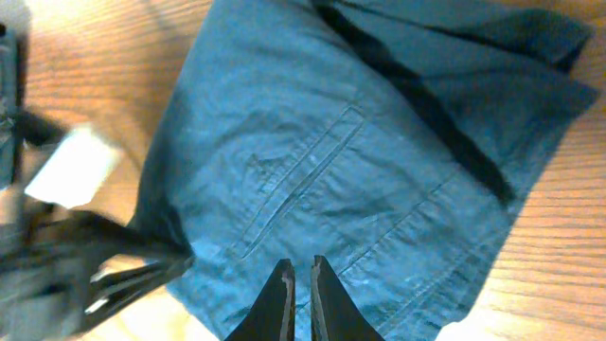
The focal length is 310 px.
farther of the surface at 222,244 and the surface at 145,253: the surface at 222,244
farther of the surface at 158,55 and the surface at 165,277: the surface at 158,55
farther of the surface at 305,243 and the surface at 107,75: the surface at 107,75
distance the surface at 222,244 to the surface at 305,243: 7.4 cm
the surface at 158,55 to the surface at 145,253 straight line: 19.1 cm
